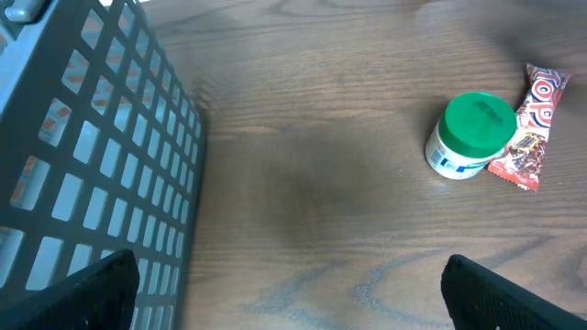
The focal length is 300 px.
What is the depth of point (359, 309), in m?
0.31
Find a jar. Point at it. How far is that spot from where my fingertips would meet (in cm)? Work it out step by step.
Where the fingertips would meet: at (293, 270), depth ≈ 9.5 cm
Jar: at (473, 132), depth ≈ 28.6 cm
Ahead = object depth − fingertip depth = 28.6 − 9.5 = 19.1 cm
Right of the fingertips ≈ 17.3 cm
Down from the fingertips ≈ -6.6 cm
Straight-line distance = √(ahead² + right² + down²) = √(19.1² + 17.3² + (-6.6)²) = 26.6 cm
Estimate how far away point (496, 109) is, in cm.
29.1
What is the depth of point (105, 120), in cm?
20.3
